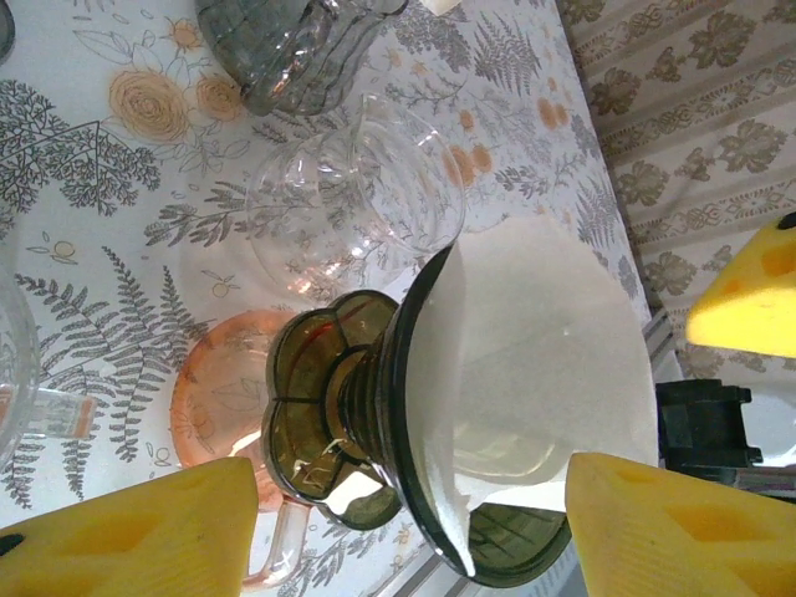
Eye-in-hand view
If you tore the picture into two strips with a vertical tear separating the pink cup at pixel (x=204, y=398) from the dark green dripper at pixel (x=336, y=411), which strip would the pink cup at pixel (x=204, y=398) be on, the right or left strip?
left
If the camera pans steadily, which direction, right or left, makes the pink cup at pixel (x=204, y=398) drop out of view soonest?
right
